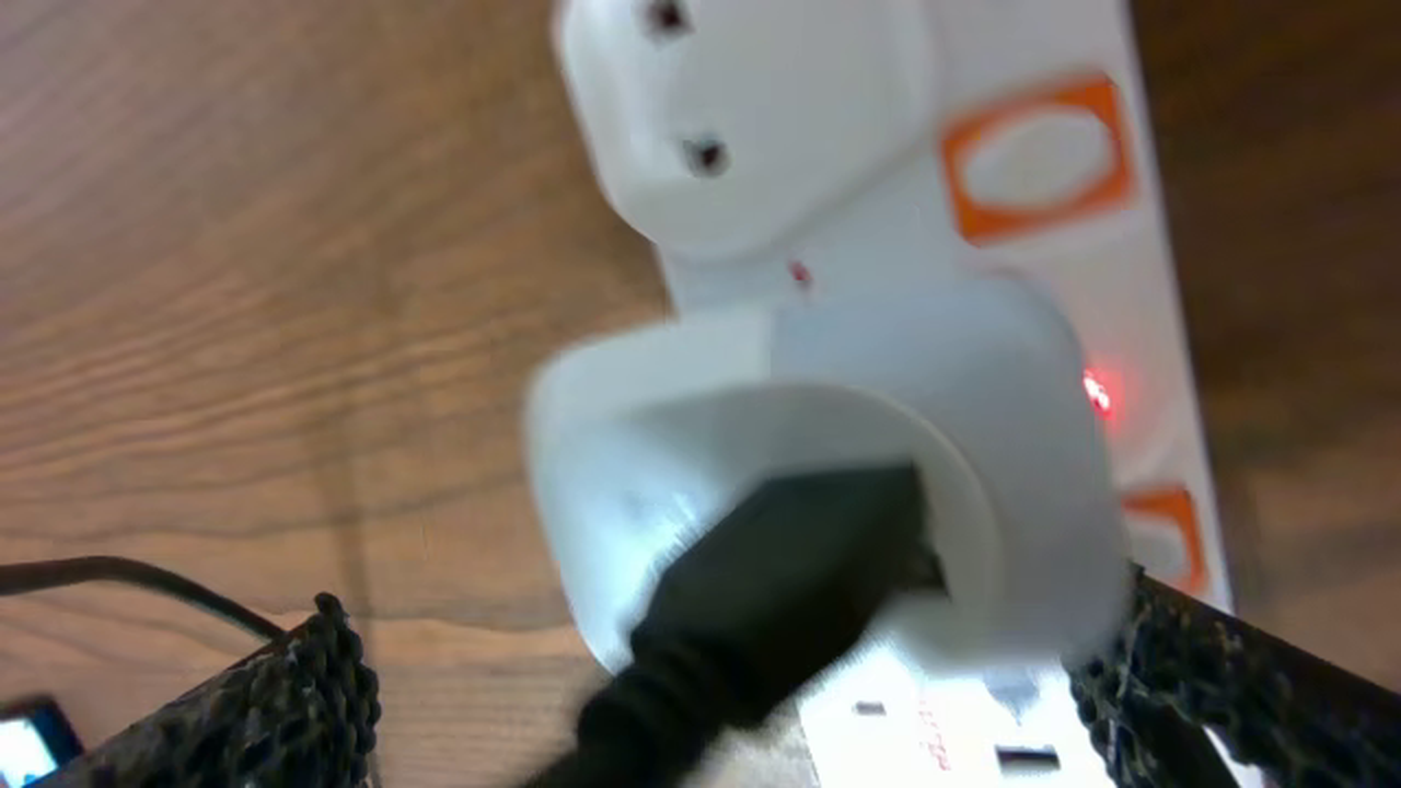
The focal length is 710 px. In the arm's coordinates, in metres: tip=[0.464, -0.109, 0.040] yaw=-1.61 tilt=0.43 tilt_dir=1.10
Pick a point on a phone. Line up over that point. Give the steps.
Phone: at (40, 745)
Spot straight below the gripper: (792, 510)
Gap right in the picture ≈ -0.328 m
Gap up in the picture ≈ -0.168 m
Picture right, in the arm's axes = (cos(yaw), sin(yaw)) = (cos(-1.61), sin(-1.61)) = (-0.039, -0.999)
Picture up, in the arm's axes = (-sin(yaw), cos(yaw)) = (0.999, -0.039)
Move = gap right · picture right + gap up · picture up = -0.328 · (-0.039, -0.999) + (-0.168) · (0.999, -0.039) = (-0.155, 0.334) m
Goal = tip + move = (0.464, -0.109) + (-0.155, 0.334) = (0.309, 0.225) m
Distance to move = √((-0.155)² + 0.334²) = 0.368 m
Lined up before the move (within 0.02 m)? 0.368 ≥ 0.02, so no
